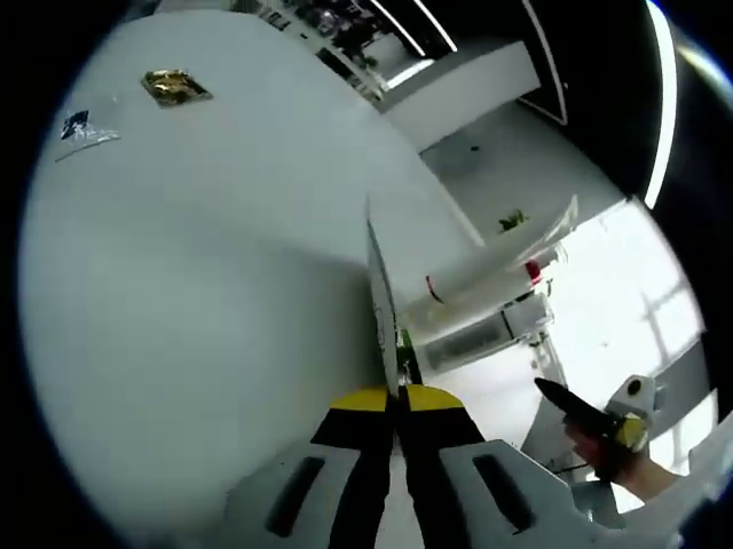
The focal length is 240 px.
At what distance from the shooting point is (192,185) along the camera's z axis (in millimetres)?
96

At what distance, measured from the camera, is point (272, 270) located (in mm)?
126

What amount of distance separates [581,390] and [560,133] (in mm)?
3014

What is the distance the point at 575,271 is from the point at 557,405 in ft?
7.58

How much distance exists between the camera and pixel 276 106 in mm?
207

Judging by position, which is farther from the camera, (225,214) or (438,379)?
(438,379)

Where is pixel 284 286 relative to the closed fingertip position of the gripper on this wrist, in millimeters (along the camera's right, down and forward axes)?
(-58, -48, 5)

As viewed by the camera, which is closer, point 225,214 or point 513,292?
point 225,214

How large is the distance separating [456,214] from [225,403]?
103.1 centimetres

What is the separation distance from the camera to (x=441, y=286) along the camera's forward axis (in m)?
0.21

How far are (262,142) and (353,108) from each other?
47.6 cm

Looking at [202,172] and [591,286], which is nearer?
[202,172]

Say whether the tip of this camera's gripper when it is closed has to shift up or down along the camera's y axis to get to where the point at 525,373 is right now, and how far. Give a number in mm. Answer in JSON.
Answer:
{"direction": "down", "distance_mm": 271}

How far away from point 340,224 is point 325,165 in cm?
8.8

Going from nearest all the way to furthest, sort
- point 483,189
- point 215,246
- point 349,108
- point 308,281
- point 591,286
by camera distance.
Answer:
point 215,246, point 308,281, point 349,108, point 591,286, point 483,189

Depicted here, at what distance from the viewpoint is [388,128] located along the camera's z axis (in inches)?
29.92

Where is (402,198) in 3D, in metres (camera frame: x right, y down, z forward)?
(0.022, -0.149, 0.415)

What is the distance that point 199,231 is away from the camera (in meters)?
0.09

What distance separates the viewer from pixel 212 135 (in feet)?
0.39

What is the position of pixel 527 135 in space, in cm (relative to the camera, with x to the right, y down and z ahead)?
(180.5, -192.9, 238.4)

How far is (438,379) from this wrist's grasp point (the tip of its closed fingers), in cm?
11.3

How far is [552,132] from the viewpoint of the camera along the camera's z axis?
7.151 ft

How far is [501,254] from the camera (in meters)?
0.18

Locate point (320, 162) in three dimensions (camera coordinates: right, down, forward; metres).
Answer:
(-0.075, -0.128, 0.231)

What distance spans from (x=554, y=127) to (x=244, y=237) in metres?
3.66

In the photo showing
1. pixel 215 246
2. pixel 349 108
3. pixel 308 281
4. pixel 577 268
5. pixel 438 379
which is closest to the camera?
pixel 215 246

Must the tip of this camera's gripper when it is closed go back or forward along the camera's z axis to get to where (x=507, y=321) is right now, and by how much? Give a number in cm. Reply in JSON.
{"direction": "forward", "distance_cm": 5.7}
